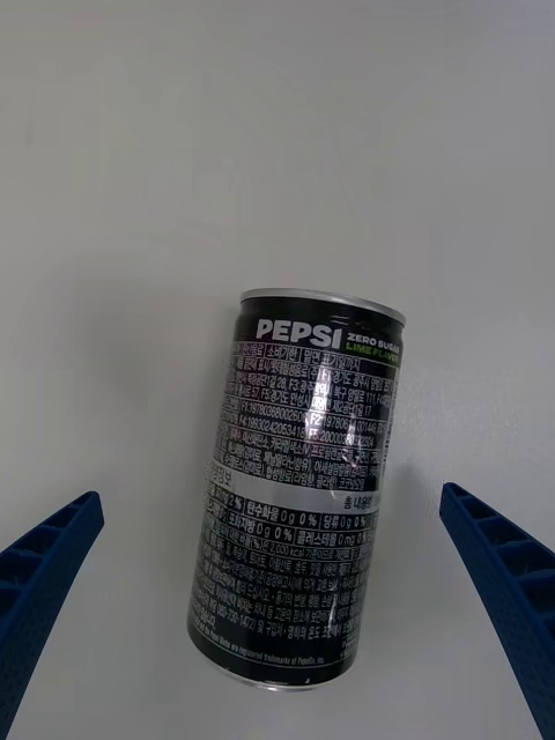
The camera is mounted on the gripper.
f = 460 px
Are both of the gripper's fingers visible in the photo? Yes, both are visible.
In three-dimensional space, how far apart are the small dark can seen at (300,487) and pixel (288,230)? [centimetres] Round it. 10 centimeters.
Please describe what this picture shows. A black Pepsi Zero Sugar can with Korean text on its label lies on a plain, pale surface between the two open blue fingers of a gripper.
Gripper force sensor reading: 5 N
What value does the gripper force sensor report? 5 N
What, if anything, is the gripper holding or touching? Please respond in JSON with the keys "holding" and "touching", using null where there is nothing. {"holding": null, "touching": null}
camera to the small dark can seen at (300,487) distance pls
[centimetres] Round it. 12 centimeters.
